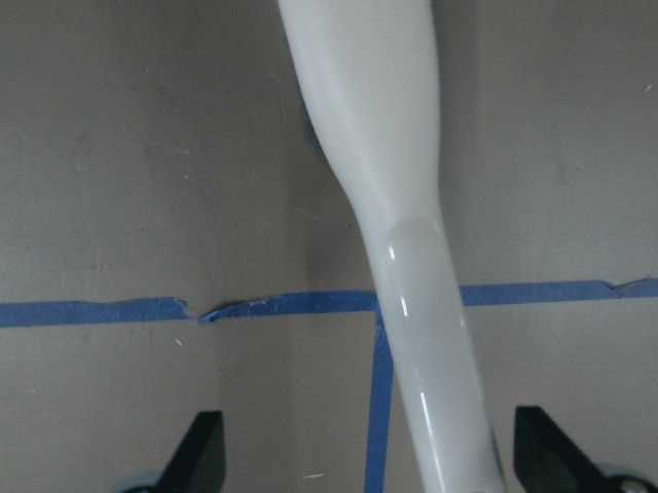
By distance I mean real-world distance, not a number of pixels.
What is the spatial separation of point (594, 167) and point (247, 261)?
0.150m

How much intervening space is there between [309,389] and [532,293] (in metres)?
0.109

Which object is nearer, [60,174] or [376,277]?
[376,277]

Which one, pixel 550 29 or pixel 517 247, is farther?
pixel 517 247

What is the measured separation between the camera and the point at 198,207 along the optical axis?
0.178 m

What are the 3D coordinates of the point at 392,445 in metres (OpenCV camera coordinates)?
(0.027, 0.097, 0.228)

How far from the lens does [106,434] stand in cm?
20.1

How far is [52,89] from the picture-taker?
0.158 m

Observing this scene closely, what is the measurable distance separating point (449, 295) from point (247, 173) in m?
0.088

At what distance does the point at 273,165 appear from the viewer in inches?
7.02

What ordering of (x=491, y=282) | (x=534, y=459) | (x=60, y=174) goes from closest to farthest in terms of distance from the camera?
(x=534, y=459), (x=60, y=174), (x=491, y=282)

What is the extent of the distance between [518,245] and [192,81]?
0.147 meters

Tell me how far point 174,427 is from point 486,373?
14.3 centimetres

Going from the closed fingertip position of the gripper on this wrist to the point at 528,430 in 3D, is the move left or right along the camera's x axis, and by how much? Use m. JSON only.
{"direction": "right", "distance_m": 0.044}

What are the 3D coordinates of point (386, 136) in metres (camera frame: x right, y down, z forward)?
(0.014, -0.029, 0.127)

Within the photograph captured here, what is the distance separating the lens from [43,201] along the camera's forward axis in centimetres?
16.9

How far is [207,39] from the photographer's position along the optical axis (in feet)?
0.530

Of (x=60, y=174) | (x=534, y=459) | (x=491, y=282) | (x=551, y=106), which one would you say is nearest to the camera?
(x=534, y=459)

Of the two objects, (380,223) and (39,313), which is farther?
(39,313)

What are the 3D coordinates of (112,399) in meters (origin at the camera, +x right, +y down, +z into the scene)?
(-0.092, 0.064, 0.196)

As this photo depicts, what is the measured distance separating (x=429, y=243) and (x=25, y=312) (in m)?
0.153

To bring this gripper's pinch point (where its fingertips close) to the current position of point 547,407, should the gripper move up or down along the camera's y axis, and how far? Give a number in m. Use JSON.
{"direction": "down", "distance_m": 0.022}

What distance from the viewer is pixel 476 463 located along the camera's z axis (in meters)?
0.134

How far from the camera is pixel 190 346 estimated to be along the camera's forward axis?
19.5cm

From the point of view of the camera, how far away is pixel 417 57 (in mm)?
124

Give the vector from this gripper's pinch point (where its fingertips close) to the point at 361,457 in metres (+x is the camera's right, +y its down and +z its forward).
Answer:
(0.002, 0.042, 0.067)

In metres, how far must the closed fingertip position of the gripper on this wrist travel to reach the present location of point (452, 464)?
0.034
